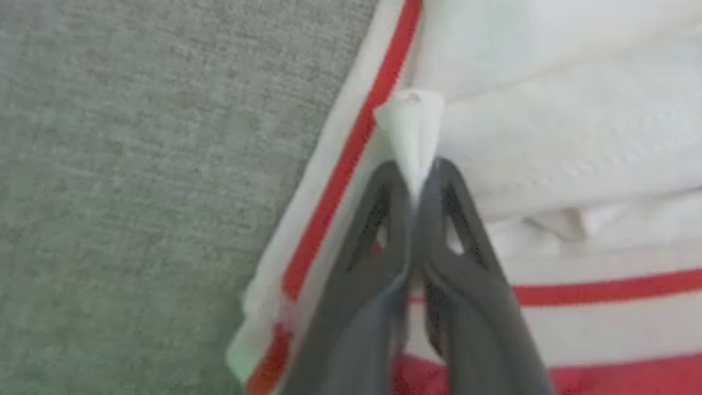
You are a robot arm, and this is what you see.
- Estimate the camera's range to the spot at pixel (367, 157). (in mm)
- 105 mm or so.
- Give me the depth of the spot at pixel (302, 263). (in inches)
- About 3.9 in.
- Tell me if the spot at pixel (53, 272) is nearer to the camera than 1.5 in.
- No.
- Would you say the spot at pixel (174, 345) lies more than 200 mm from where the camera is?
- No.
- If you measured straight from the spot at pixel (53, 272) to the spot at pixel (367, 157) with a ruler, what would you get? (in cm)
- It comes to 5.1 cm.
